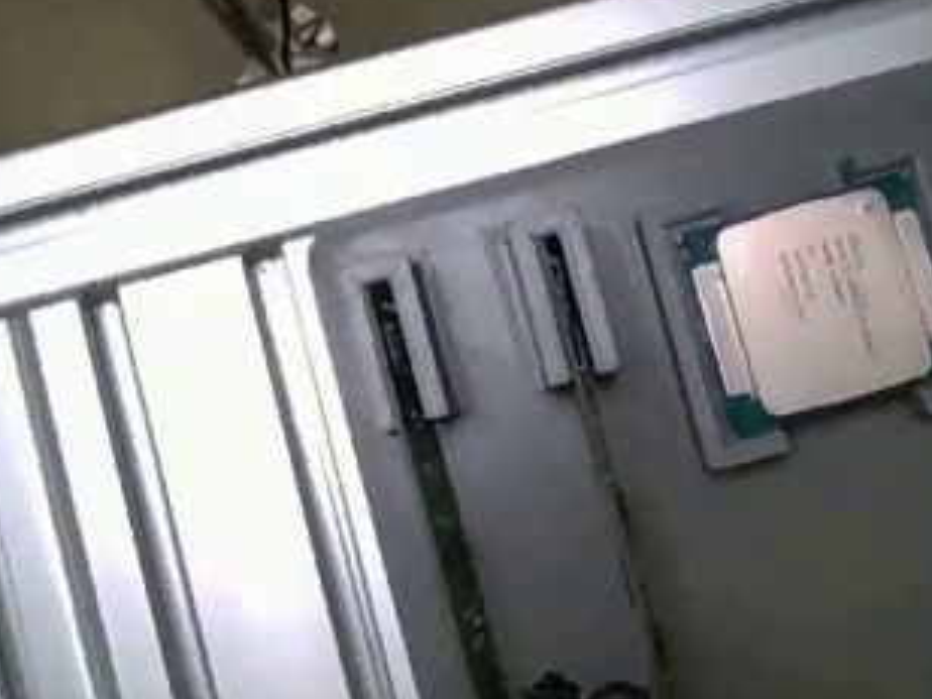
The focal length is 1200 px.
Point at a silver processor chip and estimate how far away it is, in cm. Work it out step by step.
Location: (818, 276)
Edge pixels: (804, 203), (852, 397)
Size in the image = √((852 - 804)² + (397 - 203)²) = 200 px
Real size ≈ 4.2 cm
Distance = focal length × real size / size in the image = 1200 × 4.2 / 200 = 25.2 cm
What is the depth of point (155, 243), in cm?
27.3
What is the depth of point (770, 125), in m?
0.27
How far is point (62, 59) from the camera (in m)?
1.16
